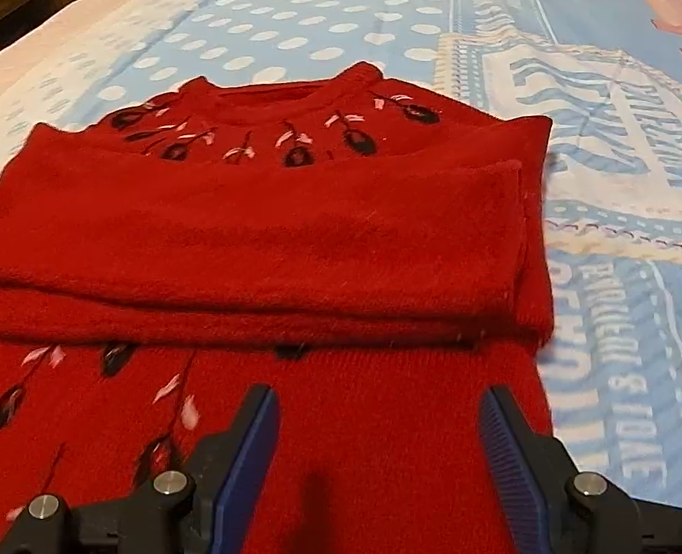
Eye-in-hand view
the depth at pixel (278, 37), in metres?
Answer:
0.408 metres
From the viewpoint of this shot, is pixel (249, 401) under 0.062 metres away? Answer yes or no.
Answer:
No
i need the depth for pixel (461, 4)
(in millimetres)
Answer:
455 millimetres
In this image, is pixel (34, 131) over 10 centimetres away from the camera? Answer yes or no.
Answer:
Yes
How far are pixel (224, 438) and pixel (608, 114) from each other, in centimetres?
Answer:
34.0 centimetres
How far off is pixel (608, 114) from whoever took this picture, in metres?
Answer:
0.285 metres
